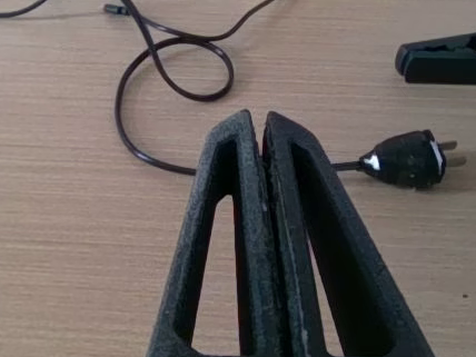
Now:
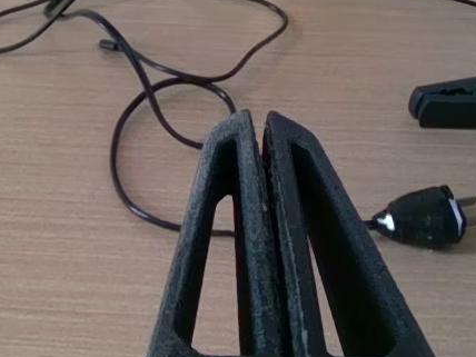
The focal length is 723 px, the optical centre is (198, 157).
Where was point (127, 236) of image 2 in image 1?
[130, 177]
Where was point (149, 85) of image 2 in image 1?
[152, 43]
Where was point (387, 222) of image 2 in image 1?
[373, 163]
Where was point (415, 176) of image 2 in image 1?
[400, 125]
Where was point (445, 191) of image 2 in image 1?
[427, 135]
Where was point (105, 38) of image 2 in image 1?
[109, 2]
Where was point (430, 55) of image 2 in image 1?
[417, 18]
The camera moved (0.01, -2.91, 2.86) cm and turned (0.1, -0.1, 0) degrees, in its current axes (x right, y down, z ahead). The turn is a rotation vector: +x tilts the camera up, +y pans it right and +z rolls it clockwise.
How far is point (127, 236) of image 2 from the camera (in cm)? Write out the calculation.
Match in image 1: (130, 177)
Lens distortion: small
Without the rotation = (130, 177) rotated by (-0.1, 0.1, 0) degrees = (131, 178)
Disparity in y = 178 − 236 = -58 px
Pixels from centre = 178 − 157 = 21 px
Depth = (focal length × move down − pixels from centre × move ahead) ÷ disparity = (723 × (-2.91) − 21 × 2.86) ÷ (-58) = (-2103.93 − 60.06) ÷ (-58) = -2163.99 ÷ (-58) = 37.3 cm
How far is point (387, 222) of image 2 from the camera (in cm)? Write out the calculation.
Match in image 1: (373, 163)
Lens distortion: small
Without the rotation = (373, 163) rotated by (-0.1, 0.1, 0) degrees = (374, 164)
Disparity in y = 164 − 222 = -58 px
Pixels from centre = 164 − 157 = 7 px
Depth = (focal length × move down − pixels from centre × move ahead) ÷ disparity = (723 × (-2.91) − 7 × 2.86) ÷ (-58) = (-2103.93 − 20.02) ÷ (-58) = -2123.95 ÷ (-58) = 36.6 cm
